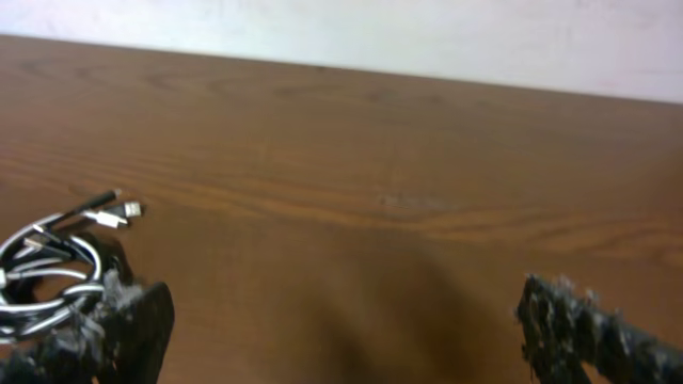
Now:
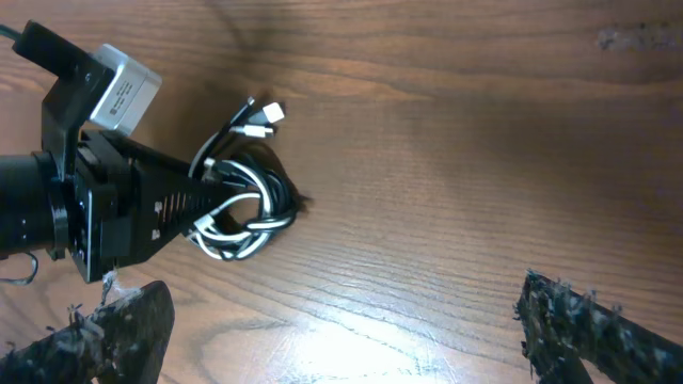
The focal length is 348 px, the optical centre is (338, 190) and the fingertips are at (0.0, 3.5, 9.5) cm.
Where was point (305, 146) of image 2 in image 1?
[156, 240]
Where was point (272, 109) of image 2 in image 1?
[133, 206]
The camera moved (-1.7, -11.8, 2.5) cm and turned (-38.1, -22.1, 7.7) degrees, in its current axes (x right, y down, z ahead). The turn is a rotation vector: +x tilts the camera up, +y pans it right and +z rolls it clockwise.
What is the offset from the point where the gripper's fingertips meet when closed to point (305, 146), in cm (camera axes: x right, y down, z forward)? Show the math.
In image 1: (156, 240)
Lens distortion: small
Corrected for the turn = (156, 240) rotated by (38.1, 22.1, -7.7) degrees = (289, 13)
Parallax in y = 13 - 146 = -133 px
Pixels from centre = 13 - 190 = -177 px
Depth = (focal length * move down - pixels from centre * move ahead) / parallax = (348 * (-11.8) - (-177) * 2.5) / (-133) = (-4106.4 - (-442.5)) / (-133) = -3663.9 / (-133) = 27.5 cm
Right of the camera = (x - centre x) * depth / focal length = (305 - 338) * 27.5 / 348 = -2.6 cm
Down from the camera = (y - centre y) * depth / focal length = (146 - 190) * 27.5 / 348 = -3.5 cm
Offset = (right, down, depth) - fingertips = (-2.6, -3.5, 27.5) - (0.0, 3.5, 9.5) = (-2.6, -7.0, 18.0) cm
Between the fingers? no
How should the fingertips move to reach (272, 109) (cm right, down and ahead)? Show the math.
In image 1: (133, 206)
Lens distortion: small
Corrected for the turn = (133, 206) rotated by (38.1, 22.1, -7.7) degrees = (257, -20)
Parallax in y = -20 - 109 = -129 px
Pixels from centre = -20 - 190 = -210 px
Depth = (focal length * move down - pixels from centre * move ahead) / parallax = (348 * (-11.8) - (-210) * 2.5) / (-129) = (-4106.4 - (-525)) / (-129) = -3581.4 / (-129) = 27.8 cm
Right of the camera = (x - centre x) * depth / focal length = (272 - 338) * 27.8 / 348 = -5.3 cm
Down from the camera = (y - centre y) * depth / focal length = (109 - 190) * 27.8 / 348 = -6.5 cm
Offset = (right, down, depth) - fingertips = (-5.3, -6.5, 27.8) - (0.0, 3.5, 9.5) = (-5.3, -10.0, 18.3) cm
Between the fingers? no
